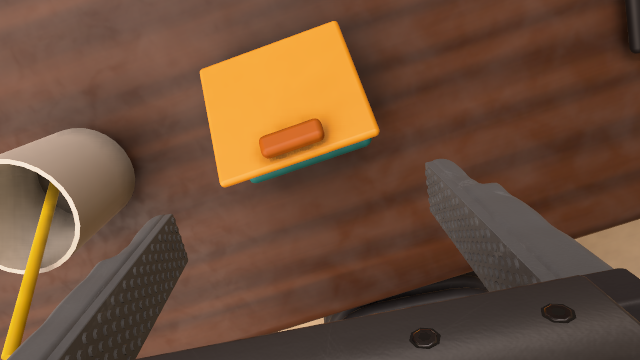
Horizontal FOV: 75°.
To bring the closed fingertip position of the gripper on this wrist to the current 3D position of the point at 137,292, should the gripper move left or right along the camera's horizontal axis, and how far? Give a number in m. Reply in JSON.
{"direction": "left", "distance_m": 0.053}

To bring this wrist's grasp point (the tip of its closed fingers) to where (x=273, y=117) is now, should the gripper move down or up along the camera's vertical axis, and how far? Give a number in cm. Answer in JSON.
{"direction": "up", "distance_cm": 6.4}

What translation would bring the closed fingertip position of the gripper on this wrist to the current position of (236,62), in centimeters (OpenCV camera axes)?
(-6.5, -11.7, 18.2)

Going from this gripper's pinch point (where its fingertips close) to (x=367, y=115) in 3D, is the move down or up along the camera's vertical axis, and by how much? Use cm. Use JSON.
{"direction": "up", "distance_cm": 6.4}

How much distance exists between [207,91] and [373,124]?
14.8 centimetres

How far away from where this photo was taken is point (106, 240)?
0.492 metres

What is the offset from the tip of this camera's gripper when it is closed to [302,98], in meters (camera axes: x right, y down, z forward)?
(-0.007, -0.080, 0.154)

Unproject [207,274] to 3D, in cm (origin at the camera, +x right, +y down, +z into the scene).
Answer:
(-13.7, 11.5, 51.1)

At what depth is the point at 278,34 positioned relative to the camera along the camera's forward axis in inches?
16.77

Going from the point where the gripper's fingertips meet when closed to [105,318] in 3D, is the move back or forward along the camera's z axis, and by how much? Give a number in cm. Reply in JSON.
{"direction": "back", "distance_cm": 6.6}

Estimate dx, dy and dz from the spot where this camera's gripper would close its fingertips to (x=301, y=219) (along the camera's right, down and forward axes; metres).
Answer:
(-0.014, 0.032, 0.307)

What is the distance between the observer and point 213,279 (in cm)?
51.4

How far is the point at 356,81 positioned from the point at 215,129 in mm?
121

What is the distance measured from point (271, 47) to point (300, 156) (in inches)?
4.38

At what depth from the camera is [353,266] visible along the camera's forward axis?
514 millimetres

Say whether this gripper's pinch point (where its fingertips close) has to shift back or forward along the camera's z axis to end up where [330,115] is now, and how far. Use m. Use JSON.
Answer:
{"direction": "forward", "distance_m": 0.142}

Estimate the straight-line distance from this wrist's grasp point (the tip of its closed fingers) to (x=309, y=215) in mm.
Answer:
307

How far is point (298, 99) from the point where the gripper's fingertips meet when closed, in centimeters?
17.3

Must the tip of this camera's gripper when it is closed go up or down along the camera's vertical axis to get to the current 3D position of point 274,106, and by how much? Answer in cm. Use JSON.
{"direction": "up", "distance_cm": 7.4}

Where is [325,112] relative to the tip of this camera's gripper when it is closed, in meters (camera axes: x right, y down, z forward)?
(0.012, -0.067, 0.144)
